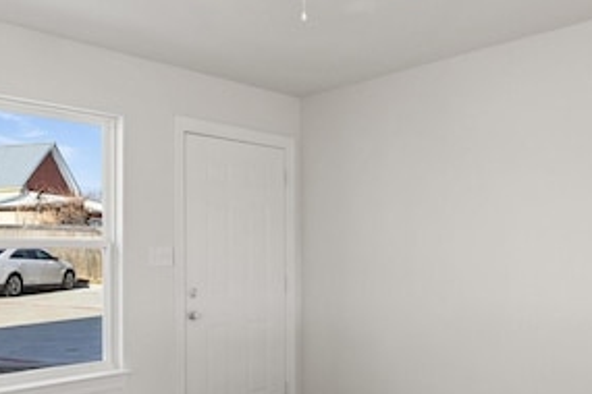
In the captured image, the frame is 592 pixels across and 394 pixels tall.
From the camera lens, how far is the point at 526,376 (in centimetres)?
343

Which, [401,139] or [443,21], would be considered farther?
[401,139]

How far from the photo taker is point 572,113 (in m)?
3.40

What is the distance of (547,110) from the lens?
3.49m

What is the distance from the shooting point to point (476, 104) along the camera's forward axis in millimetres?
3785

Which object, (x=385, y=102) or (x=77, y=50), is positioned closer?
(x=77, y=50)

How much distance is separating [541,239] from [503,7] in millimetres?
1245

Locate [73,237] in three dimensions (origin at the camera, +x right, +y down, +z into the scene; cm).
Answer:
(-130, 24, 348)

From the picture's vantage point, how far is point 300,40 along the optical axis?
11.6ft

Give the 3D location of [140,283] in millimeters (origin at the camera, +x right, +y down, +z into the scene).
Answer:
(-958, 534, 3644)

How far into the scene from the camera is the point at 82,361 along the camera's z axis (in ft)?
11.2

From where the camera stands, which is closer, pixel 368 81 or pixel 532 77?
pixel 532 77

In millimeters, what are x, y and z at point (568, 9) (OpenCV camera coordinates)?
(1322, -903, 3204)

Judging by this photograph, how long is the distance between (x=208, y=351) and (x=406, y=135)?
6.35 feet

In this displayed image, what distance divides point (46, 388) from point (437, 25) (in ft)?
9.36

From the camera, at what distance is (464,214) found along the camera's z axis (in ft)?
12.4

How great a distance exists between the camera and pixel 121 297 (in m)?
3.55

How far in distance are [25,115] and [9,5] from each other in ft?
2.01

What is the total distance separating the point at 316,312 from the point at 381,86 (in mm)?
1680

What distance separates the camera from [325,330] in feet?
14.6

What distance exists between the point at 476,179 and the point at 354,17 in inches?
48.8
